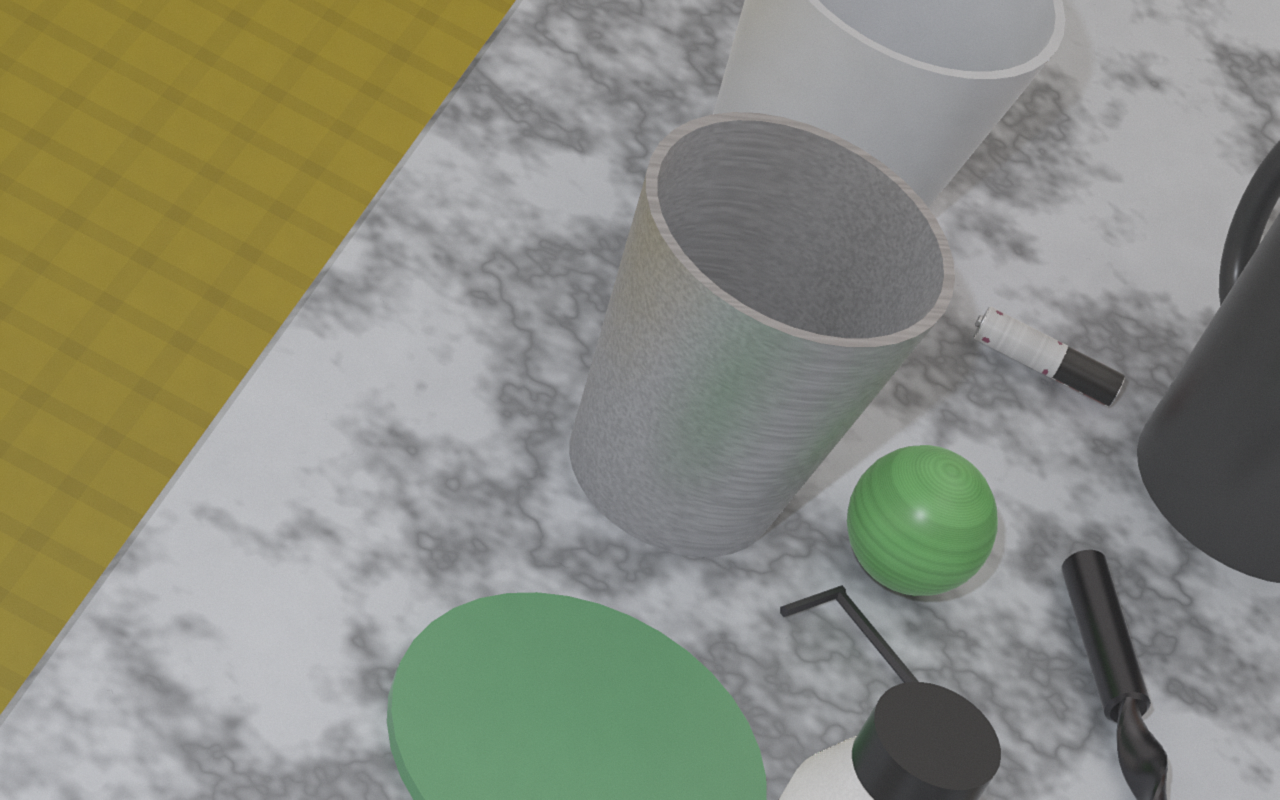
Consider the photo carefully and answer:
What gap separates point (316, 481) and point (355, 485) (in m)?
0.010

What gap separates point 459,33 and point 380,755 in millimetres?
1626

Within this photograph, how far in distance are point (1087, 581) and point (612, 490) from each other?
13.6cm

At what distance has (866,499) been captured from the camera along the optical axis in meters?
1.008

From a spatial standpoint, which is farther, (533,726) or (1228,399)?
(1228,399)

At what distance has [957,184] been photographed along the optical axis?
1.163 m

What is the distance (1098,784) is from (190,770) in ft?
0.811

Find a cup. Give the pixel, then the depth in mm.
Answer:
(725, 375), 953 mm

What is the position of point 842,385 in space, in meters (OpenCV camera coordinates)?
(0.050, -0.004, 0.956)

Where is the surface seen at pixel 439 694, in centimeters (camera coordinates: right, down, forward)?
(-4.9, 7.2, 93.7)

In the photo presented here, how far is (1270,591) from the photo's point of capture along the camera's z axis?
1081 mm

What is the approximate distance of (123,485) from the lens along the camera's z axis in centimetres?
212.7

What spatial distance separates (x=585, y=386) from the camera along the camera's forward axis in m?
1.009

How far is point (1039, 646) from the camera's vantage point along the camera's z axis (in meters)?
1.032

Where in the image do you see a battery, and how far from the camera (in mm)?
[1048, 356], 1106 mm

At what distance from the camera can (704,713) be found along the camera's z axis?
0.964m

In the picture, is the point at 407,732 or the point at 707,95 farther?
the point at 707,95

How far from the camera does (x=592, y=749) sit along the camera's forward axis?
94.2 cm

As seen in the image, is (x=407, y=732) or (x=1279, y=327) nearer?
(x=407, y=732)
